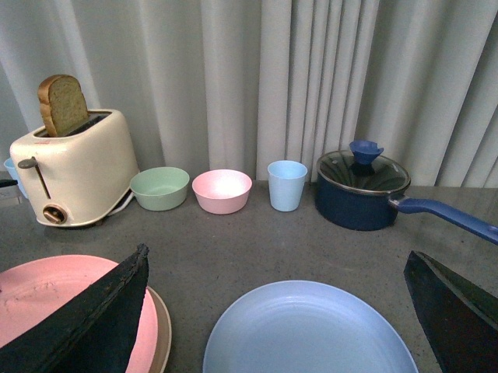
Figure out whether the pink plate at [55, 299] lies left or right of the hand.
Answer: Left.
fingertips—the cream-beige plate at [162, 335] distance (millimetres)? No need to be exact.
Answer: 303 mm.
Report the pink plate at [55, 299]'s offset above or below the gripper's aim line in the gripper's frame. (Unit: millimetres) No need to be exact.
Answer: Down 253 mm.
How much approach distance remains between the fingertips and the pink plate at [55, 299] (millimetres)? No need to be exact.
Answer: 197 mm.
